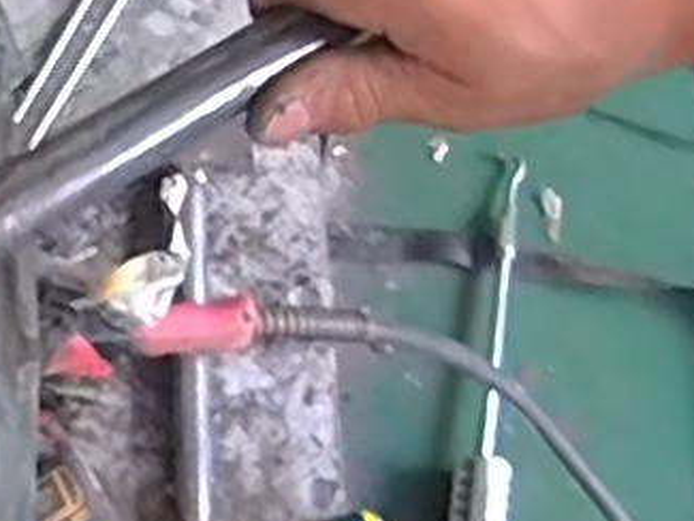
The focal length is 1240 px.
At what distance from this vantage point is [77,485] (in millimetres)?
851

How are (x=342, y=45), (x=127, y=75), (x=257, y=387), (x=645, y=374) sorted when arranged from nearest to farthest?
(x=342, y=45) → (x=257, y=387) → (x=127, y=75) → (x=645, y=374)

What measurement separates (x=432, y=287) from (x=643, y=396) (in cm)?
27.8

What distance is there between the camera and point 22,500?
0.526 metres

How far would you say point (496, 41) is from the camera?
33.3 centimetres

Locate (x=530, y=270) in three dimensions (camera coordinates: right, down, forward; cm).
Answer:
(22.7, 1.1, 156.3)

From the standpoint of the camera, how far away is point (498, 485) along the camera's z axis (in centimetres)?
139.9

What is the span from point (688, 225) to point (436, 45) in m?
1.318

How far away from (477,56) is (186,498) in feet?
1.998

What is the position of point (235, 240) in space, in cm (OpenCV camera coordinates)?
(-8.8, -1.6, 97.9)

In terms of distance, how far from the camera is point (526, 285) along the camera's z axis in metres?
1.539

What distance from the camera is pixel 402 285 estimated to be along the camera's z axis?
1553 mm

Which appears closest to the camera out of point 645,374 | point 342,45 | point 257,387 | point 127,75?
point 342,45

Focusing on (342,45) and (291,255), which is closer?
(342,45)

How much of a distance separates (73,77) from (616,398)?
2.511 ft

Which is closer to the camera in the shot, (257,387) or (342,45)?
(342,45)

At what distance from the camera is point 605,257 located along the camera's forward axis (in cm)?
157.5

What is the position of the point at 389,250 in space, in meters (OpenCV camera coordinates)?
(0.053, -0.013, 1.556)

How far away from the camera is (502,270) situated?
1.554m

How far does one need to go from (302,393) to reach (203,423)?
0.081 meters

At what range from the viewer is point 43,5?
1.064 metres
